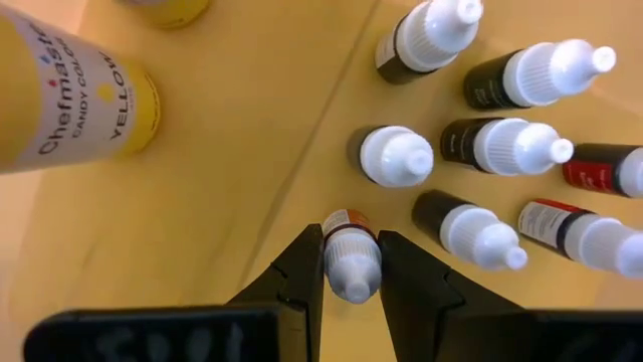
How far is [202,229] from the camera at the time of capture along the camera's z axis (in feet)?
0.402

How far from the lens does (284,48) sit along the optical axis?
4.52 inches

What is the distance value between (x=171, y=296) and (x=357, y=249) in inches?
3.19

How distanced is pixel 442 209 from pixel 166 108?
10.2cm

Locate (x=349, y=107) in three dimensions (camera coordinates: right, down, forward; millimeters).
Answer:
(9, -29, 121)

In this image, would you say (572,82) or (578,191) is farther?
(578,191)

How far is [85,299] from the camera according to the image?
122mm

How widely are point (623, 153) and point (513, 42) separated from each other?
0.055m

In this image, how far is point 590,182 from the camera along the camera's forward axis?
0.398 feet

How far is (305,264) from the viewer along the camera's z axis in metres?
0.074

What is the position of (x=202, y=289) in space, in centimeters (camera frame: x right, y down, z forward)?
(-4.8, 4.1, 12.7)

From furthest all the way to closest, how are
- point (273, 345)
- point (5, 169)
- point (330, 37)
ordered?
point (330, 37) > point (5, 169) > point (273, 345)

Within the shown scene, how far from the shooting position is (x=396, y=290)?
0.278 feet

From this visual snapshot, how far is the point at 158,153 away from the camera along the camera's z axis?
11.6cm

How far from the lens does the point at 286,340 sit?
0.140 ft

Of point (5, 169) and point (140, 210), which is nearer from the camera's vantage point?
point (5, 169)

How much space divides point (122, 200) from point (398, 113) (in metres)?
0.107
